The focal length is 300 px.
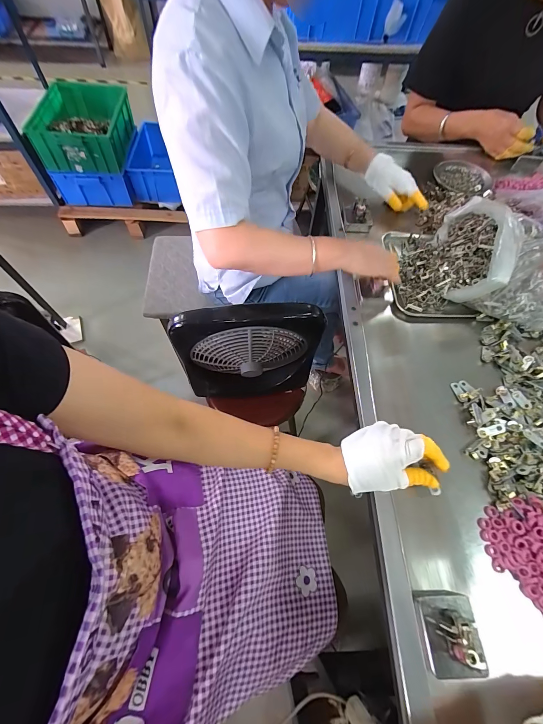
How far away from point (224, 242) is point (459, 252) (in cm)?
46.1

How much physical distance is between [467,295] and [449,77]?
865mm

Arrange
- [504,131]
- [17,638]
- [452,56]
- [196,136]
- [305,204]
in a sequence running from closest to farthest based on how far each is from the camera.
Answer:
1. [17,638]
2. [196,136]
3. [504,131]
4. [452,56]
5. [305,204]

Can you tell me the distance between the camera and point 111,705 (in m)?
0.308

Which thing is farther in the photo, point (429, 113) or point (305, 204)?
point (305, 204)

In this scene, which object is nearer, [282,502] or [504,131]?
[282,502]

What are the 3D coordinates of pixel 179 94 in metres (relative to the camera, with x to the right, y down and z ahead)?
(-0.116, -0.336, 0.385)

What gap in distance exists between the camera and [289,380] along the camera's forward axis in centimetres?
76.8

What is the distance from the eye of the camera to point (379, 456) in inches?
14.04

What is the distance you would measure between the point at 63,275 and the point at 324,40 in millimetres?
1576

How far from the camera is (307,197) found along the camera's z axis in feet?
5.232

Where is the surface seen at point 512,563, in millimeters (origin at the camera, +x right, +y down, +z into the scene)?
(274, 230, 342)

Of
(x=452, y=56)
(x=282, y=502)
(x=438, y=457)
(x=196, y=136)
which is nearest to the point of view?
(x=438, y=457)

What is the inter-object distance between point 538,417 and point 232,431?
43.4 cm

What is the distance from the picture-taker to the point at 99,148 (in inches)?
53.20

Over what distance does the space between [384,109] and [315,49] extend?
0.621 meters

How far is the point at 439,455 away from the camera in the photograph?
1.153 feet

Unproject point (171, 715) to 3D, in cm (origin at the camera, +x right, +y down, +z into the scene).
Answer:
(-12.0, 42.4, 35.4)

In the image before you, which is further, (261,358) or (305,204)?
(305,204)

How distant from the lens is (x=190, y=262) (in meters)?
0.901

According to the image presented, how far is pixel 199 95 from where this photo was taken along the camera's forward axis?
1.210ft

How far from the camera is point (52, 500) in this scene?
0.209 meters

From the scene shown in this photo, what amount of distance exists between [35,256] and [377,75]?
1992mm
